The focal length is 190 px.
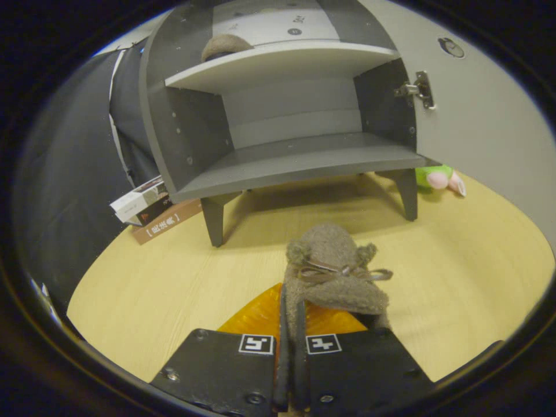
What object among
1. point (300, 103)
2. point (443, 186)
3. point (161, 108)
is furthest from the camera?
point (300, 103)

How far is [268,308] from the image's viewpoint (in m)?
0.104

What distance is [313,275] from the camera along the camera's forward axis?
11.9 centimetres

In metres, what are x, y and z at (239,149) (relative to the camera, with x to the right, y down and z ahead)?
(-0.095, -0.167, 0.438)

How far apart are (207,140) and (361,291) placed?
0.347 m

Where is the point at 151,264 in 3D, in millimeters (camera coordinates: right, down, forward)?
(-245, 119, 291)

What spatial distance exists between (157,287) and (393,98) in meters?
0.522

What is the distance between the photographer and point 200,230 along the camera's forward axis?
36.0 centimetres

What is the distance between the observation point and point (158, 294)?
22.3 cm

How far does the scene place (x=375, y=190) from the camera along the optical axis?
0.371 meters

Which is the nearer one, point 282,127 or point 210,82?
point 210,82

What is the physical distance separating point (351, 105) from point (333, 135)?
0.397 ft

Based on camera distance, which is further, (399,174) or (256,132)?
(256,132)

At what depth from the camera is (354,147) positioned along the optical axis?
0.839 feet

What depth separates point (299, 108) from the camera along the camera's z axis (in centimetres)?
39.7

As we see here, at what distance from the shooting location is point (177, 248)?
0.321 meters

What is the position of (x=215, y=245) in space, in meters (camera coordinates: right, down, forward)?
(-0.104, 0.069, 0.295)

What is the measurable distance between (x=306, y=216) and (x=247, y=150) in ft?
0.659

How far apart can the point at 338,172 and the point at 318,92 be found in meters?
0.327

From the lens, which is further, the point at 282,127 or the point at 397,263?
the point at 282,127

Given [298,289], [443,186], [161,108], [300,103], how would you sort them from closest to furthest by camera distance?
1. [298,289]
2. [161,108]
3. [443,186]
4. [300,103]

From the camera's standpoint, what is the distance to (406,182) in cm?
24.5

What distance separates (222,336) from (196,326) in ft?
0.546
